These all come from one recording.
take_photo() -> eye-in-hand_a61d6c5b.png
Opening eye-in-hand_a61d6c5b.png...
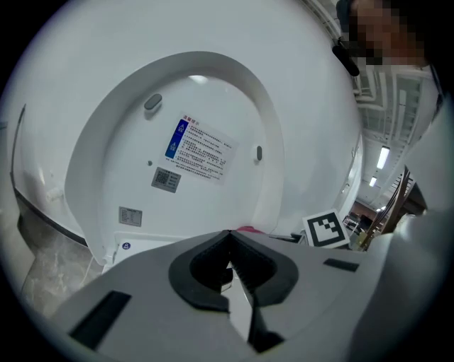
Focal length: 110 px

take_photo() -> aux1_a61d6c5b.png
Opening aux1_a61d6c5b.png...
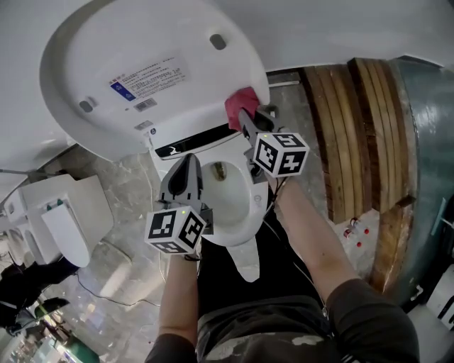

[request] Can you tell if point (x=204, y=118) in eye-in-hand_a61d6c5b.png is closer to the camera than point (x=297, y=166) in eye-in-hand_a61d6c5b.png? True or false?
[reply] true
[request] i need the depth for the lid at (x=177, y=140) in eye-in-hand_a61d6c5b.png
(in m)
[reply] 0.189
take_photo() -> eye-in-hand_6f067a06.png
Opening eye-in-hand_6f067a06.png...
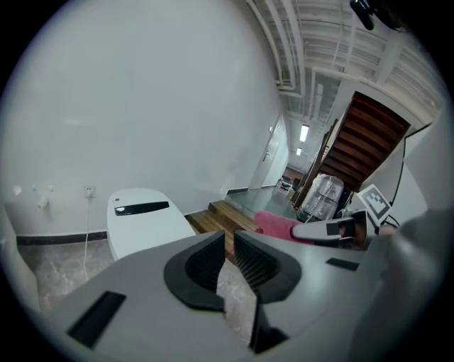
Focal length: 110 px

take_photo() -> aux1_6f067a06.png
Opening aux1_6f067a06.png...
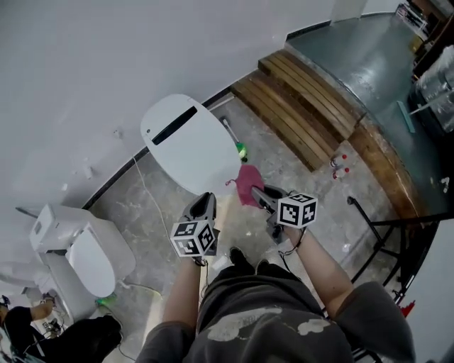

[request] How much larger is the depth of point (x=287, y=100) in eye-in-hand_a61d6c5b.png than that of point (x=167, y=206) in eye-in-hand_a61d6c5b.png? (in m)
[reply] 0.219
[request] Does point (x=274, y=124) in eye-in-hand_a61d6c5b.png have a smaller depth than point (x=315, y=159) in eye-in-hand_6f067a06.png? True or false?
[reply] true
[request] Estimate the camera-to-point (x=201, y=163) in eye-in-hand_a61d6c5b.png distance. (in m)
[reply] 0.220
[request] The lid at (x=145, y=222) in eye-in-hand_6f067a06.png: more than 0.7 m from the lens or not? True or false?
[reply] false
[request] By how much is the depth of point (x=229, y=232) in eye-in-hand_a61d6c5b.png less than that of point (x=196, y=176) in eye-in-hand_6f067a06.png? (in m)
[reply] 0.978
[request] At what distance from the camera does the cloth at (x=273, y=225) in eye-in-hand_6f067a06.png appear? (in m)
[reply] 0.178
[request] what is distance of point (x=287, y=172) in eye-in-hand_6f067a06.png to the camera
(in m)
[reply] 4.789
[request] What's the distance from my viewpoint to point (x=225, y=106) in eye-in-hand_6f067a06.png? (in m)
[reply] 0.946
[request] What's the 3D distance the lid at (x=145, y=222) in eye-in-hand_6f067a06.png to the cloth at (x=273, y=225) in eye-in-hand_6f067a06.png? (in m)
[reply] 0.538
